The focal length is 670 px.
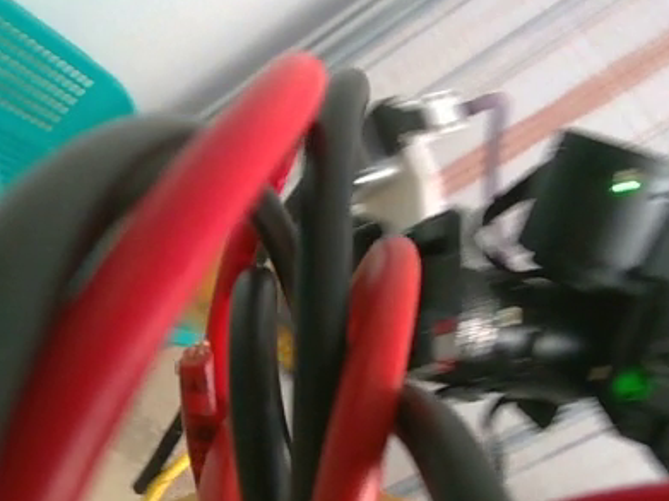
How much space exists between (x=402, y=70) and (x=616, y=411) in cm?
65.8

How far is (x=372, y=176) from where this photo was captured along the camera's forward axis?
0.299 meters

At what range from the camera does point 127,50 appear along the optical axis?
0.846 m

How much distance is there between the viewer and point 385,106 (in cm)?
29.7

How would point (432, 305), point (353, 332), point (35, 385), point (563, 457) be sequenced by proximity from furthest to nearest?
point (563, 457)
point (432, 305)
point (353, 332)
point (35, 385)

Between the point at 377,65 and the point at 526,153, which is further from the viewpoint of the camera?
the point at 377,65

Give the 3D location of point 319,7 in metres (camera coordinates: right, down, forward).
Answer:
(-0.023, -0.334, 0.930)

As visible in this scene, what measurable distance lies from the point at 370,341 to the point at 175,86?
94.7 centimetres

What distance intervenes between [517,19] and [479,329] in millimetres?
674

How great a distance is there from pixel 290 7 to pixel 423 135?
68.8 centimetres

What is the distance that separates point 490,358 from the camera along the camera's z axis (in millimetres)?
278

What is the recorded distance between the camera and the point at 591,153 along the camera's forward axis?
0.956 feet

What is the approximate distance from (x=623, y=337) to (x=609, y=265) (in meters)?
0.036

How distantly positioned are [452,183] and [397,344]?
2.575 feet

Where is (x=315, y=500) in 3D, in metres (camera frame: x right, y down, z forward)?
(-0.002, 0.022, 0.058)

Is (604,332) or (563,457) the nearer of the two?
(604,332)

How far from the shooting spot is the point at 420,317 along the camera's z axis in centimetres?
24.4

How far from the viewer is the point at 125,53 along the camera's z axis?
0.852 metres

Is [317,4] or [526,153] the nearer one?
[526,153]

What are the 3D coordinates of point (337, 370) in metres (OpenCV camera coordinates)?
(0.000, 0.011, 0.063)

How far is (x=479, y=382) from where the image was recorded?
0.938ft

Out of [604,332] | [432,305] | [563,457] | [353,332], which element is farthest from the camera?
[563,457]

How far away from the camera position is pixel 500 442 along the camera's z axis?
74.0cm
